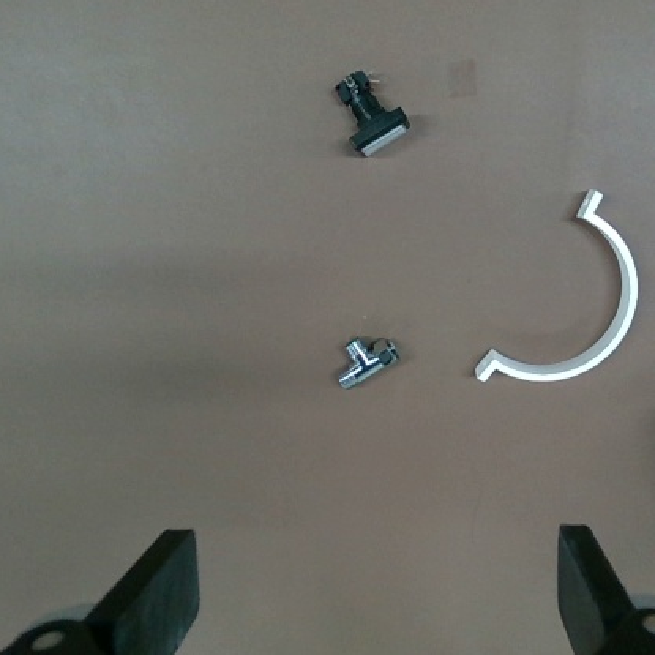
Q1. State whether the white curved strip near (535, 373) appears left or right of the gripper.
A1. I'm going with right.

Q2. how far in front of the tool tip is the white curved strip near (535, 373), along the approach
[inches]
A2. I'd say 15.4 in.

